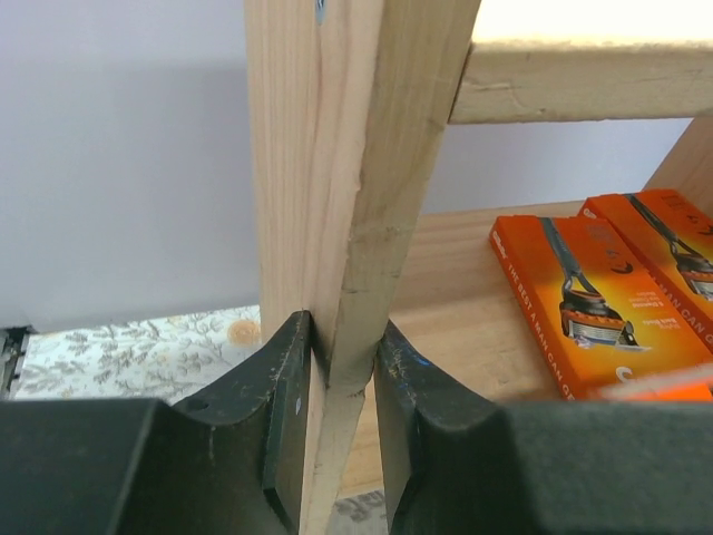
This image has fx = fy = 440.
Q: I want to know how far pixel x=118, y=192 is from the camera. Answer in centimeters. Roughly is fine. Just the number.
A: 41
Q: I'd like the distance from the camera to pixel x=438, y=54. Answer in centimeters. Roughly is fine. Just the number.
A: 7
Q: What is the distance between the camera and pixel x=26, y=237 in centimeters? Roughly is fine. Just the number.
A: 41
